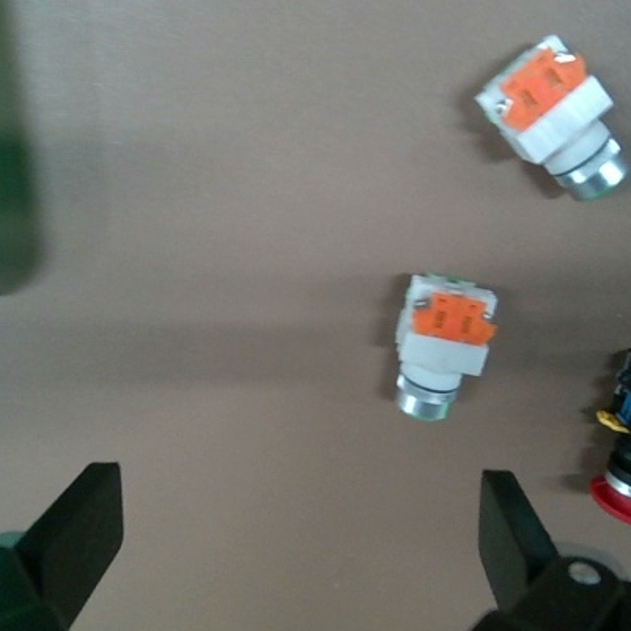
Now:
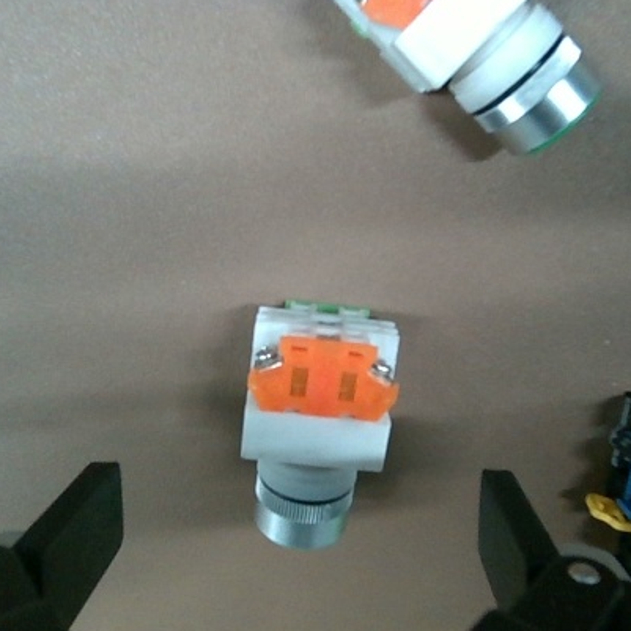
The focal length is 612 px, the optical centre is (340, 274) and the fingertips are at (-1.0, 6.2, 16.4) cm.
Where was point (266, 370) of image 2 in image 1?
[420, 311]
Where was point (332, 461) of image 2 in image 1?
[452, 367]
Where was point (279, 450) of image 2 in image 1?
[422, 358]
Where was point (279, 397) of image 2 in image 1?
[426, 327]
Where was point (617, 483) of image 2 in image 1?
[618, 404]
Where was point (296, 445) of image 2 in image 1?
[432, 355]
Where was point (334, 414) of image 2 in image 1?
[457, 340]
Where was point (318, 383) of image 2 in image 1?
[450, 321]
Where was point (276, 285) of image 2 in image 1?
[421, 263]
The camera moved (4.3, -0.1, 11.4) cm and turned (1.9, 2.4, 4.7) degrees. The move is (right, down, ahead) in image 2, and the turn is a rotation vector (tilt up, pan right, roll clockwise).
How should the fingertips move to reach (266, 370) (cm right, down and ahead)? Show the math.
Same point in image 1: (420, 311)
Lens distortion: small
Without the rotation = (420, 311) rotated by (-1.9, -2.4, -4.7) degrees = (398, 326)
Disparity in x = 398 − 266 = 132 px
Pixels from centre = 398 − 340 = 58 px
Depth = (focal length × move right − pixels from centre × move ahead) / disparity = (612 × 4.3 − 58 × 11.4) / 132 = (2631.6 − 661.2) / 132 = 1970.4 / 132 = 14.9 cm
Right of the camera = (x − centre x) × depth / focal length = (266 − 340) × 14.9 / 612 = -1.8 cm
Down from the camera = (y − centre y) × depth / focal length = (370 − 274) × 14.9 / 612 = 2.3 cm
From the fingertips = (right, down, depth) − fingertips = (-1.8, 2.3, 14.9) − (-1.0, 6.2, 16.4) = (-0.8, -3.9, -1.5) cm
Is that point where the fingertips would close? no
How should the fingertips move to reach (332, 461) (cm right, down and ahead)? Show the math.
Same point in image 1: (452, 367)
Lens distortion: small
Without the rotation = (452, 367) rotated by (-1.9, -2.4, -4.7) degrees = (434, 379)
Disparity in x = 434 − 332 = 102 px
Pixels from centre = 434 − 340 = 94 px
Depth = (focal length × move right − pixels from centre × move ahead) / disparity = (612 × 4.3 − 94 × 11.4) / 102 = (2631.6 − 1071.6) / 102 = 1560 / 102 = 15.3 cm
Right of the camera = (x − centre x) × depth / focal length = (332 − 340) × 15.3 / 612 = -0.2 cm
Down from the camera = (y − centre y) × depth / focal length = (461 − 274) × 15.3 / 612 = 4.7 cm
From the fingertips = (right, down, depth) − fingertips = (-0.2, 4.7, 15.3) − (-1.0, 6.2, 16.4) = (0.8, -1.5, -1.1) cm
Is that point where the fingertips would close? maybe
